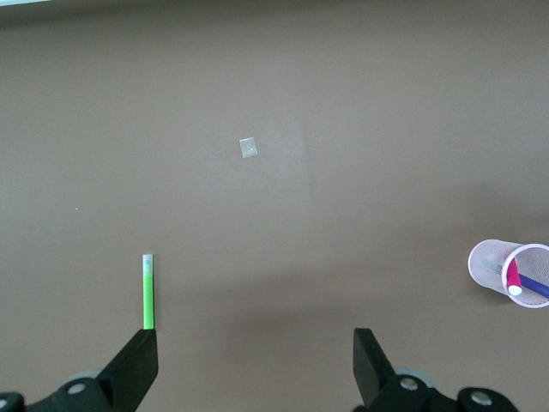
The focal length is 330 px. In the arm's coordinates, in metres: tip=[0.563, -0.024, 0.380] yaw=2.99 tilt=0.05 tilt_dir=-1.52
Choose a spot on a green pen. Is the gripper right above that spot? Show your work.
Green pen: pixel (149, 291)
Spot straight below the gripper: (273, 236)
Offset right in the image: about -0.208 m
Offset up in the image: about -0.085 m
Image right, in the arm's axes = (cos(yaw), sin(yaw)) = (cos(2.99), sin(2.99)) = (-0.989, 0.151)
Image up, in the arm's axes = (-sin(yaw), cos(yaw)) = (-0.151, -0.989)
Move = offset right * image right + offset up * image up = -0.208 * (-0.989, 0.151) + (-0.085) * (-0.151, -0.989) = (0.219, 0.053) m
Target = tip + move = (0.563, -0.024) + (0.219, 0.053) = (0.782, 0.029) m
Length of the move = sqrt(0.219^2 + 0.053^2) = 0.225 m
Lined up (within 0.02 m)? 0.225 >= 0.02, so no
